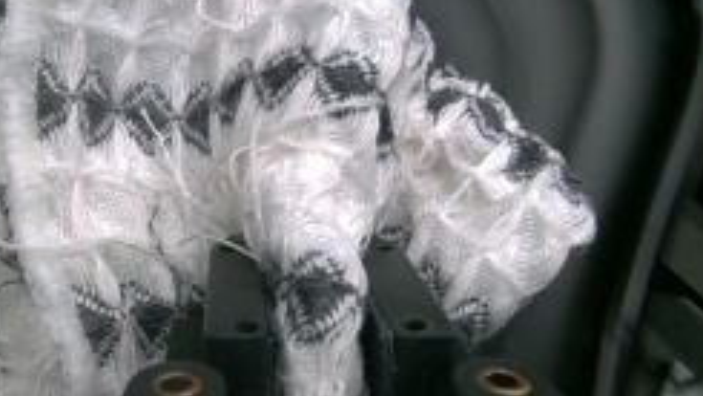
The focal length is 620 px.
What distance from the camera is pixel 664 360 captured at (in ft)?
5.608

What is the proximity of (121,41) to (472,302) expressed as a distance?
8.0 centimetres

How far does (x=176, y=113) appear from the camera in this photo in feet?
0.379

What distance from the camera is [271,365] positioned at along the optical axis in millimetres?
80

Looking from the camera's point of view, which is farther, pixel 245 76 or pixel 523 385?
pixel 245 76

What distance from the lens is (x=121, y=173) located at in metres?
0.111

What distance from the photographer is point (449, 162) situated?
0.384ft

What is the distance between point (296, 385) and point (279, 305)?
12 millimetres

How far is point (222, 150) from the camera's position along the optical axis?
10.9 cm

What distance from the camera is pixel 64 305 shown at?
0.099 metres

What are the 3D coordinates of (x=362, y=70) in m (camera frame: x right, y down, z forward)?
(0.001, -0.020, 0.102)

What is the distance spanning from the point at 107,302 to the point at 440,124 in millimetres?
68

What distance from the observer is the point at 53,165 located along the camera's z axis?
0.107 meters

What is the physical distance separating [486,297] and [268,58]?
0.183 feet

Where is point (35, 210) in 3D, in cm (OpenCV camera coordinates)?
(-5.6, 0.2, 10.3)

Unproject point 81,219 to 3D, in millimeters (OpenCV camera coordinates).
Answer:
(-48, 4, 106)

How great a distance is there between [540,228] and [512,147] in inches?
0.62

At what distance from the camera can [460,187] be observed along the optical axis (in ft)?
0.377

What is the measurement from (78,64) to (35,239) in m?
0.034

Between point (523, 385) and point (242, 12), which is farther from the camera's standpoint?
point (242, 12)
